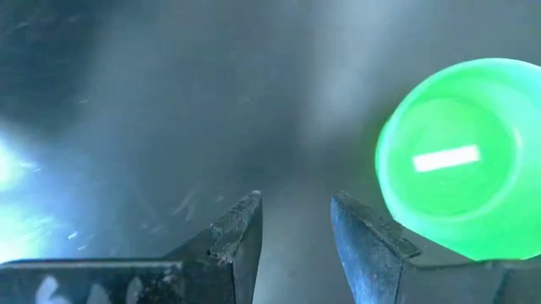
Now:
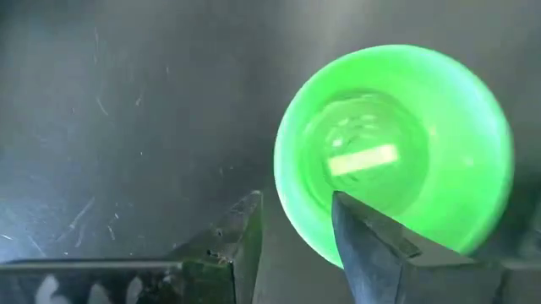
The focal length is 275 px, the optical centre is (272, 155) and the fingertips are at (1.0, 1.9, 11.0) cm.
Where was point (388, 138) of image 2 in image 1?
[472, 139]
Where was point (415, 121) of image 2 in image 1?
[503, 124]
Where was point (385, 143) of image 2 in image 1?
[468, 143]
